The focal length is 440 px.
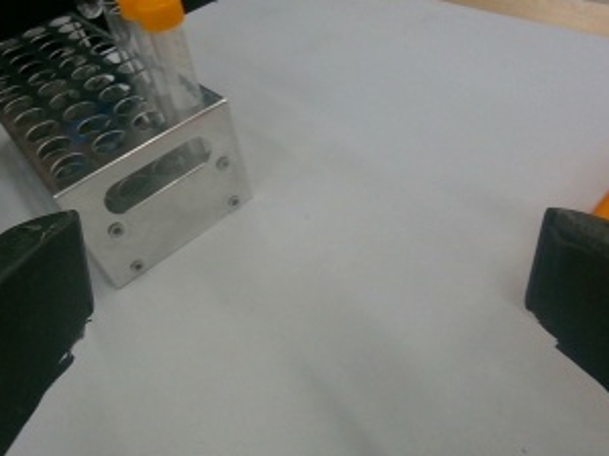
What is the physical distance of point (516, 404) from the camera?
0.182m

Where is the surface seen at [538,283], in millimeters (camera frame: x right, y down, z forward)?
(42, 10, 83)

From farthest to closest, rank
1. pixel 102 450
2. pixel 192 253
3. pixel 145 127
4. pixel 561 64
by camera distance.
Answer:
pixel 561 64
pixel 192 253
pixel 145 127
pixel 102 450

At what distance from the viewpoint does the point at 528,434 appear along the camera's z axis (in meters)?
0.174

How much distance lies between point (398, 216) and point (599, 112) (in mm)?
158

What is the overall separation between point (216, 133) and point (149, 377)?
0.132m

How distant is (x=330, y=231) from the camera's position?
0.258 metres

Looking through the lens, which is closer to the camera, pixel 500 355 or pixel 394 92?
pixel 500 355

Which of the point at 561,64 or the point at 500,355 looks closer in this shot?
the point at 500,355

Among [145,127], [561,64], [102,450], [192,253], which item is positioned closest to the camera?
[102,450]

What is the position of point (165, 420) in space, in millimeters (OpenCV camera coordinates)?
(-62, 86, 193)

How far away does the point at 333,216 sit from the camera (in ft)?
0.874

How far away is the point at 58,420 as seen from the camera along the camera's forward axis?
19.9 cm

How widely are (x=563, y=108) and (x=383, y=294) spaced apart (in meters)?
0.192

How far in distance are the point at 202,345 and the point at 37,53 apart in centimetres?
25.7

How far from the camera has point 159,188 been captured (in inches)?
9.46

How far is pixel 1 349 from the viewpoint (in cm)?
6.0

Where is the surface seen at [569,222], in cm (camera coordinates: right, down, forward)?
(4.4, -0.1, 7.7)

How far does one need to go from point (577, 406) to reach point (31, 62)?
380 millimetres

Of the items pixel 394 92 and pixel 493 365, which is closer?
pixel 493 365

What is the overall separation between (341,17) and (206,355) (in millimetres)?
376

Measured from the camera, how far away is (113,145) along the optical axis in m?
0.220

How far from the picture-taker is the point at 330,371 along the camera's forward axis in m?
0.200
